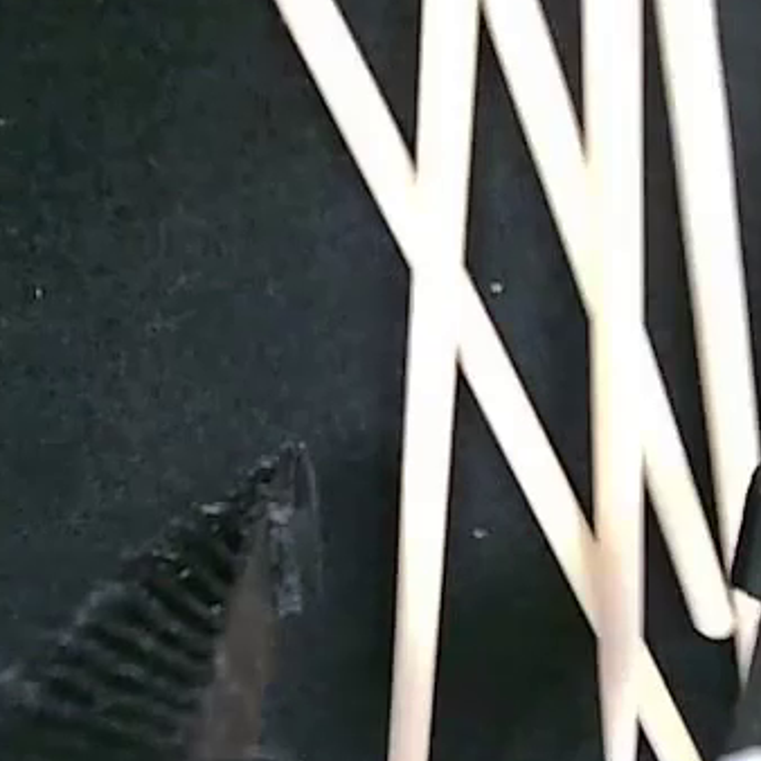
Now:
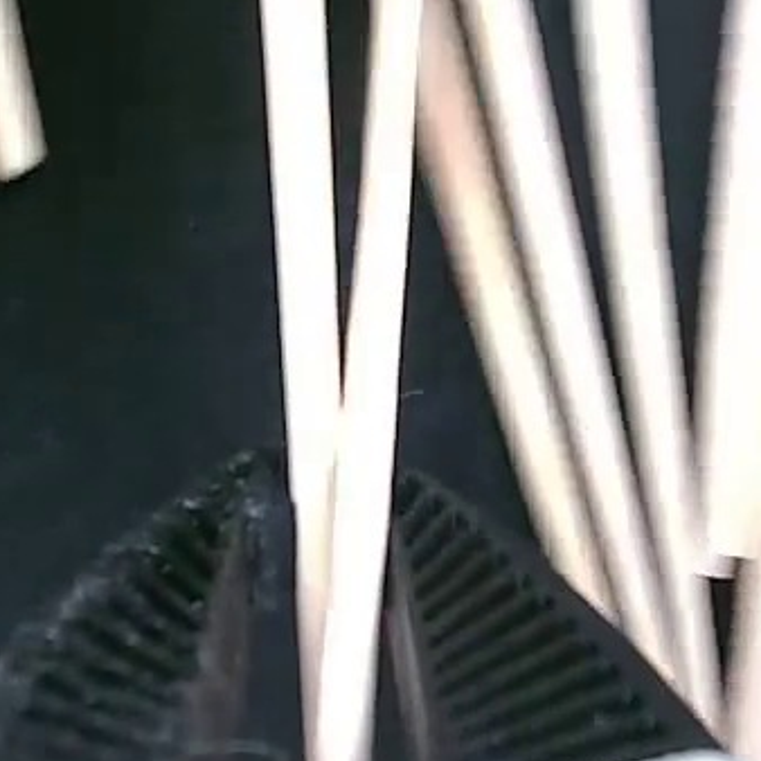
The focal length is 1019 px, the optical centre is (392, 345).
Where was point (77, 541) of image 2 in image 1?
[75, 419]
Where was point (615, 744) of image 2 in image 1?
on the gripper
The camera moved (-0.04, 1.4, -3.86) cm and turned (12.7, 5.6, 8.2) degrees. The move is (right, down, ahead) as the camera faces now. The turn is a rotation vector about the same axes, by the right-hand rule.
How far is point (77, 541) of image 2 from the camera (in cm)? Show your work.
In image 1: (75, 419)
Lens distortion: small
With the camera's turn undone = (75, 419) rotated by (-12.7, -5.6, -8.2) degrees = (-24, 717)
Disparity in y = 717 - 541 = 176 px
Pixels from centre = 717 - 345 = 372 px
Depth = (focal length × move down - pixels from centre × move ahead) / disparity = (1019 × 1.4 - 372 × (-3.86)) / 176 = (1426.6 - (-1435.92)) / 176 = 2862.52 / 176 = 16.3 cm
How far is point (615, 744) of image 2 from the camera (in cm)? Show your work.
In image 1: it moves with the camera, so can't triangulate
Estimated depth ≈ 8.7 cm
